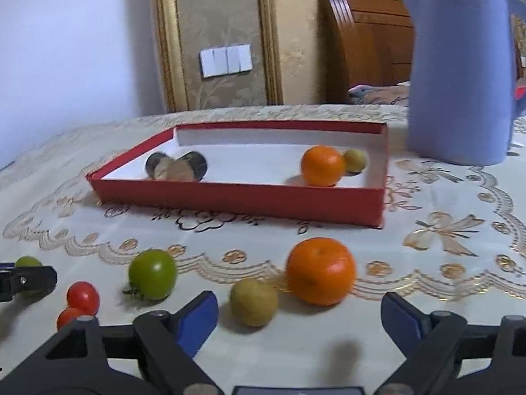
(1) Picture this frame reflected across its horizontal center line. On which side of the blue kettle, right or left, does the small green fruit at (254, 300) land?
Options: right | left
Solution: left
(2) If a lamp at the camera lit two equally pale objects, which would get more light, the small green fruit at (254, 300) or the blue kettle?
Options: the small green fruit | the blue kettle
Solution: the small green fruit
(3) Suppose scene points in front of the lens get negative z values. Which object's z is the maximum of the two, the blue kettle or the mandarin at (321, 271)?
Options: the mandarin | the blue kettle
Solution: the mandarin
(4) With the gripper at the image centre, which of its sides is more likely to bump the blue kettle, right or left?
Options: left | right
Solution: right
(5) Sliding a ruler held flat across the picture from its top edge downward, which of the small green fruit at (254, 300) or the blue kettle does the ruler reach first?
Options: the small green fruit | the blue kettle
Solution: the blue kettle
